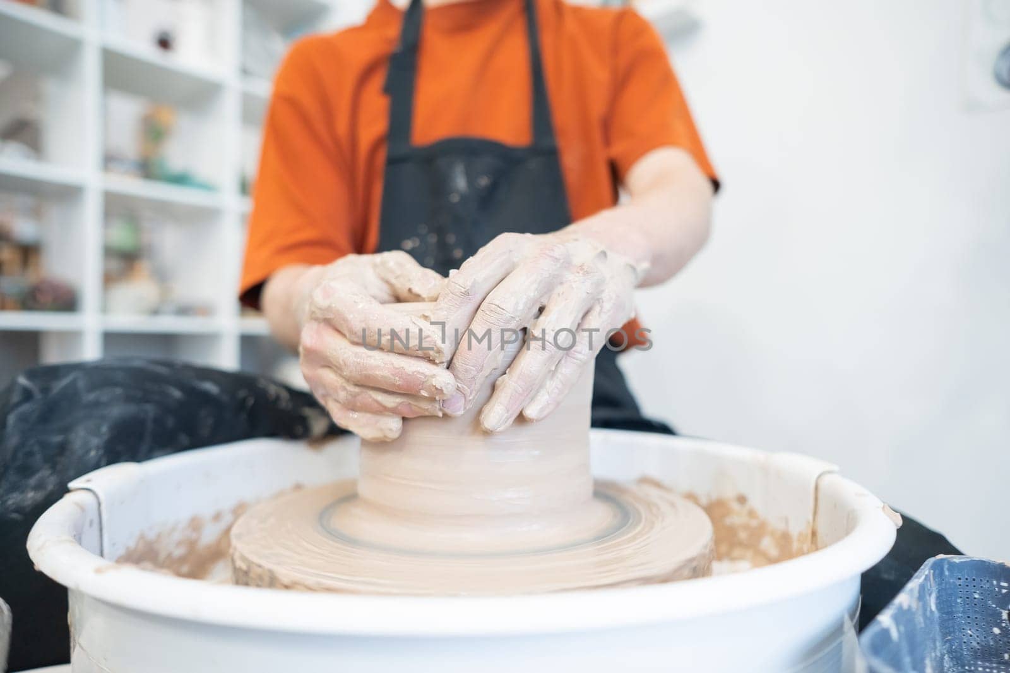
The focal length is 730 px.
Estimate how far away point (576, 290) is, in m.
0.626
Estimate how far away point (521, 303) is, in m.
0.595
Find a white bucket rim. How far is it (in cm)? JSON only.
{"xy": [457, 612], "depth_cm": 41.8}
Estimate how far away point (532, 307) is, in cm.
60.9
